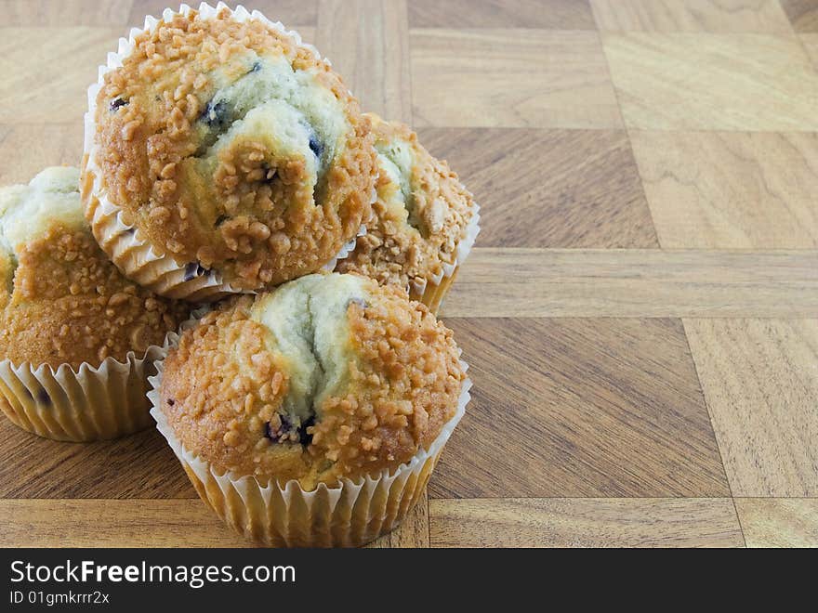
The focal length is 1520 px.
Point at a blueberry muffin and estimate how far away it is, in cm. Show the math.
Pixel: (312, 401)
Edges: (167, 435), (463, 365)
Apparent size = sqrt((463 - 167)^2 + (435 - 365)^2) = 304 px
Physical size ≈ 7.1 cm
Depth = focal length * physical size / apparent size = 1520 * 7.1 / 304 = 35.5 cm
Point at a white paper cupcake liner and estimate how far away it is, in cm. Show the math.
Pixel: (318, 504)
Edges: (198, 490), (418, 496)
Apparent size = sqrt((418 - 198)^2 + (496 - 490)^2) = 220 px
Physical size ≈ 5.4 cm
Depth = focal length * physical size / apparent size = 1520 * 5.4 / 220 = 37.3 cm
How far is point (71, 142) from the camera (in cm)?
50.8
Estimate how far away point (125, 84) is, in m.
0.358
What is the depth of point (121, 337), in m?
0.377
